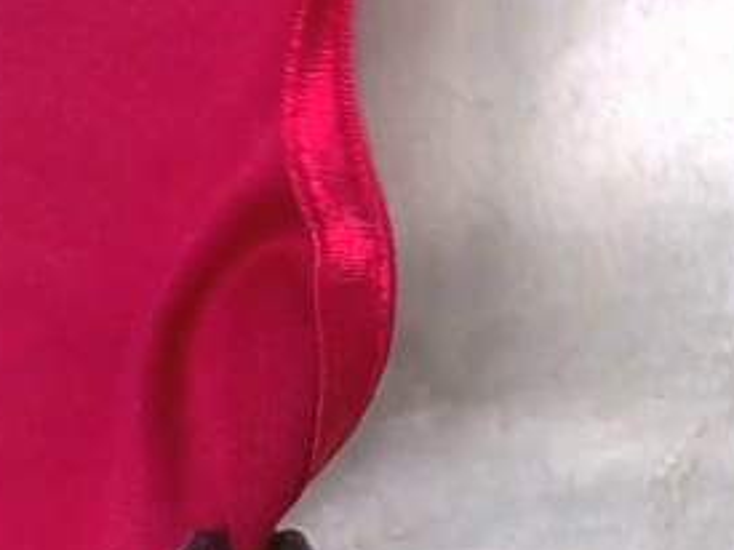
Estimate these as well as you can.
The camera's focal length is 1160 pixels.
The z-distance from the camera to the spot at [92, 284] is 0.17 m.
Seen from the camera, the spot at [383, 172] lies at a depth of 0.16 m.
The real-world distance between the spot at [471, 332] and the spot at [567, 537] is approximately 0.04 m.
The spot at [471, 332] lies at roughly 0.17 m from the camera.
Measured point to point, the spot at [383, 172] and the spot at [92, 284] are 0.05 m apart.
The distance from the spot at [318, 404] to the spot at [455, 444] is 0.02 m.
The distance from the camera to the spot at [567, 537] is 0.17 m.
